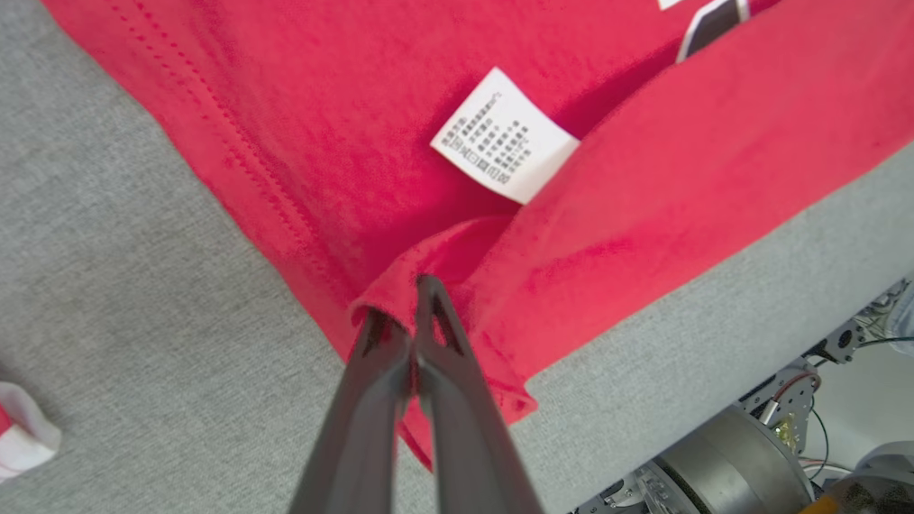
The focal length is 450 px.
<question>Estimate the small white care tag's real width, not how big it looks in the image.</question>
<answer>About 3.3 cm.</answer>
<question>Estimate depth: the small white care tag.</question>
<answer>About 12.2 cm.</answer>
<question>what is distance of the red garment @ (x=300, y=33) to the camera</question>
<answer>About 11.2 cm.</answer>
